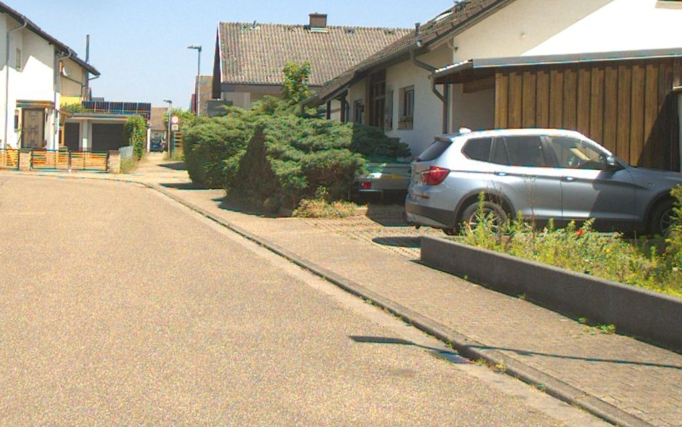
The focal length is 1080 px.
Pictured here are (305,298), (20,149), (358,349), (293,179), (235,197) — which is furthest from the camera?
(20,149)

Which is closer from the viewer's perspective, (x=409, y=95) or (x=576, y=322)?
(x=576, y=322)

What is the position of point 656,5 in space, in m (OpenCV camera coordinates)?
(6.57, -4.13, 22.84)

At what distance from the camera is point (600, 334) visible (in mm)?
9260

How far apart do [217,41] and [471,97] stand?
3587cm

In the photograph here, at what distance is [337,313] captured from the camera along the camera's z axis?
10.2 metres

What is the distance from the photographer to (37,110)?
5244 cm

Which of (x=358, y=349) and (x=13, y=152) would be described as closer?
(x=358, y=349)

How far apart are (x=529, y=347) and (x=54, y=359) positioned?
361cm

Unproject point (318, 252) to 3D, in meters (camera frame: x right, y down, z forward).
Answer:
(-0.32, 0.52, 15.36)

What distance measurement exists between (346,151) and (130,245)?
24.5 feet

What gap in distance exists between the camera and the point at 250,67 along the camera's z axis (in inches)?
2023

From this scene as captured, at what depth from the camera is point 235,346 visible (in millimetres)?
8152

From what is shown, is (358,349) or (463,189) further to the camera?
(463,189)

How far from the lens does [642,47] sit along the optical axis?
75.0 feet

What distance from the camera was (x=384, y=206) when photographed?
22443 mm

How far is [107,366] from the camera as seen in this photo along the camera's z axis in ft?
24.0

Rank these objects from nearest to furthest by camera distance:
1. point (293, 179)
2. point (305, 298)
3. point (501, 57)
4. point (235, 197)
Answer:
point (305, 298) < point (501, 57) < point (293, 179) < point (235, 197)

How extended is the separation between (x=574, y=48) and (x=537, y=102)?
13.0 ft

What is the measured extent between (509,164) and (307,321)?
7.24 metres

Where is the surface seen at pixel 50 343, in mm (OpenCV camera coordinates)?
(-2148, 917, 7972)

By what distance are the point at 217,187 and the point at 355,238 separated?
16215mm

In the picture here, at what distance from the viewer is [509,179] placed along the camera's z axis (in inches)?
627
